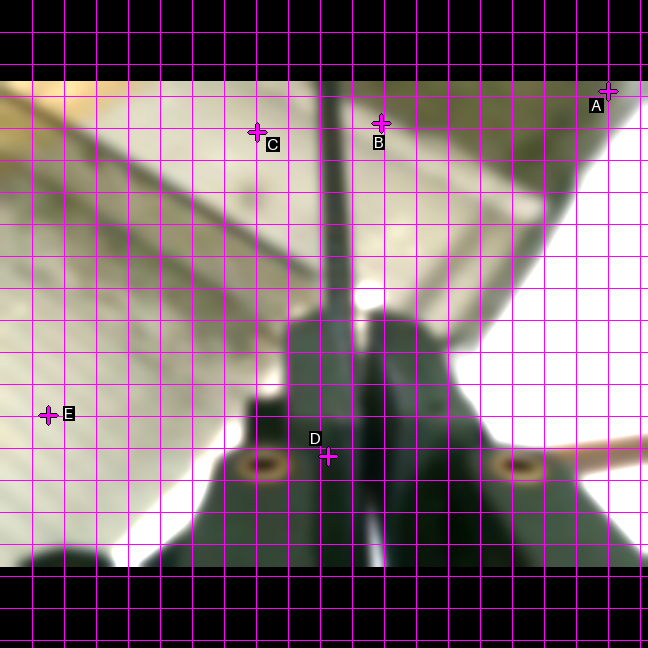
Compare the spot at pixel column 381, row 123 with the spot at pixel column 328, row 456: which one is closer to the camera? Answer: The spot at pixel column 328, row 456
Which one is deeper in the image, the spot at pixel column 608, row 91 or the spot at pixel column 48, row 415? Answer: The spot at pixel column 608, row 91
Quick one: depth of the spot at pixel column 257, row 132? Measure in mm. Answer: 342 mm
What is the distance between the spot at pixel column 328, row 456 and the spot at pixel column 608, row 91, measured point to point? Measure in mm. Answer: 258 mm
